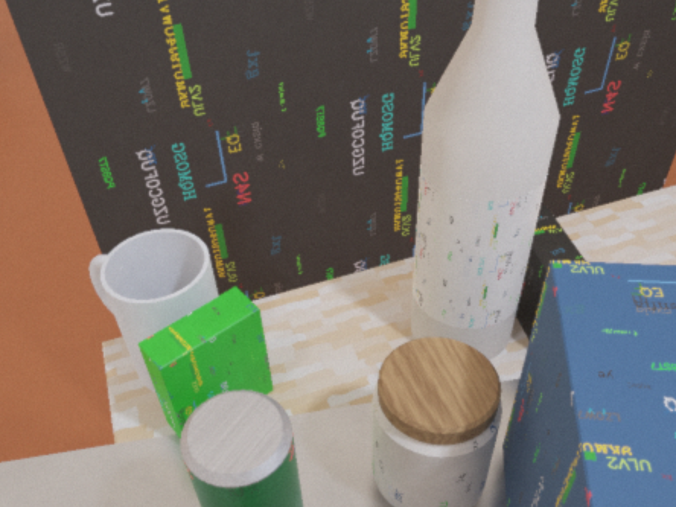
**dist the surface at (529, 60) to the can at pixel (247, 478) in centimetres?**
25.6 cm

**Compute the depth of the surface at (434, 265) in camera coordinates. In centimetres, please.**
44.8 cm

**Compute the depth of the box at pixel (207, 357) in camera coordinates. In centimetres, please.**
41.3 cm

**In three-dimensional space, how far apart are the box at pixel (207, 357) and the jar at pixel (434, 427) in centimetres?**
15.2 cm

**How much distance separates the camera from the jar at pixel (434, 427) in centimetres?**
34.2 cm

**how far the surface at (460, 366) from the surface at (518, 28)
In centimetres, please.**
17.9 cm

